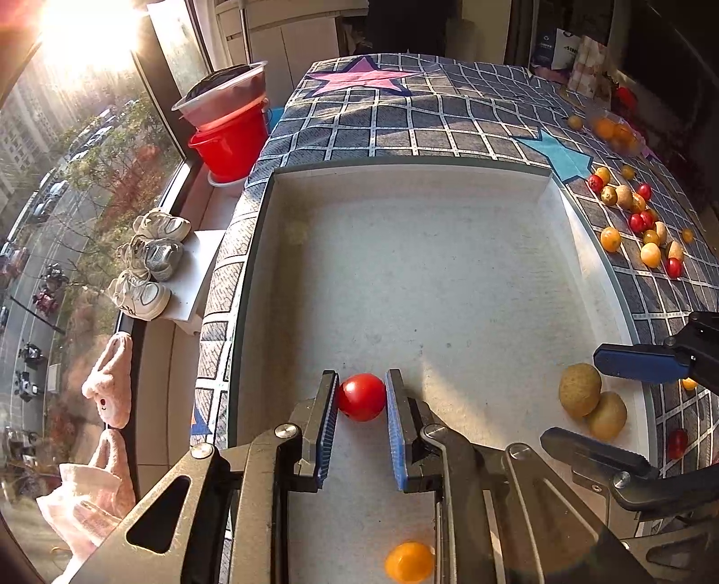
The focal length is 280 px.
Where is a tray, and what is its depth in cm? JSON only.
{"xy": [404, 173], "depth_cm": 17.3}
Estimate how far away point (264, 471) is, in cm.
6.1
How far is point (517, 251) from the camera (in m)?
0.164
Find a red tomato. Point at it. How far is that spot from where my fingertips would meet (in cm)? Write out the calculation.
Where the fingertips would meet: pixel (361, 378), depth ~ 13.1 cm
Red tomato: pixel (361, 396), depth ~ 10.9 cm
Forward = object depth - fingertip depth = 10.9 - 13.1 = -2.2 cm
Right of the fingertips ~ 0.0 cm
Down from the fingertips ~ 0.2 cm
Total distance = sqrt(forward**2 + right**2 + down**2) = sqrt((-2.2)**2 + 0.0**2 + 0.2**2) = 2.2 cm
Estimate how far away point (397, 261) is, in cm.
16.4
